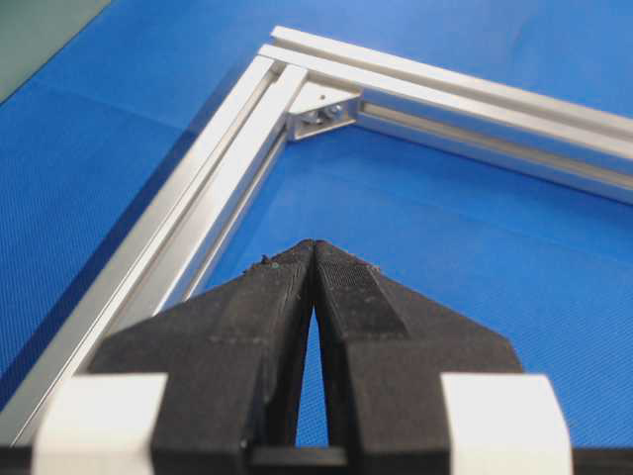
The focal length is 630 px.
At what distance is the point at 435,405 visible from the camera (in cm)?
6.5

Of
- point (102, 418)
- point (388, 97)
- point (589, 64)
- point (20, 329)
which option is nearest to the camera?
point (102, 418)

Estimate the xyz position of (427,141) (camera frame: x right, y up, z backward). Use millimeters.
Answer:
(64, 48, -328)

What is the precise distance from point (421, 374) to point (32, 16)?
0.396 metres

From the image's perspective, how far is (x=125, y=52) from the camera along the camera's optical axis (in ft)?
1.217

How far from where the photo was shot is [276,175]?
0.314 m

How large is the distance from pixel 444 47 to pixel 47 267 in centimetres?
26.5

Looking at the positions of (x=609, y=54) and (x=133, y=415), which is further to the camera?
(x=609, y=54)

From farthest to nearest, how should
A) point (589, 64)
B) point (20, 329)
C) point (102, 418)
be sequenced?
point (589, 64)
point (20, 329)
point (102, 418)

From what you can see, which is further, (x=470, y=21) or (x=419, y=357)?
(x=470, y=21)

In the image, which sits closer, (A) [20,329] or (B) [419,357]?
(B) [419,357]

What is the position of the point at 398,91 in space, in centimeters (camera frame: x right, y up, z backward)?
(4.7, 7.1, -31.7)

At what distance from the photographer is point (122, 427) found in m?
0.063

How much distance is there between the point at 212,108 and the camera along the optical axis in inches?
13.53

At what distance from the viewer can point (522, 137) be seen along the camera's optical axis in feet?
1.016

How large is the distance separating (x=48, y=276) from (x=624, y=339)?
9.70 inches

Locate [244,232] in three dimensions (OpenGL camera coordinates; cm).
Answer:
(-2.8, 0.1, -29.0)

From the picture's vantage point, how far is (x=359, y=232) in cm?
29.4

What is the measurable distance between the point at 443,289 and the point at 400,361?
0.211 metres

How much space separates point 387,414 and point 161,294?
0.186 m

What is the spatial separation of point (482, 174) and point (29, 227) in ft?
0.724

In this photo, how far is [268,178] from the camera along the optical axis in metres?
0.312

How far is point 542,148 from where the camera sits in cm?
31.3
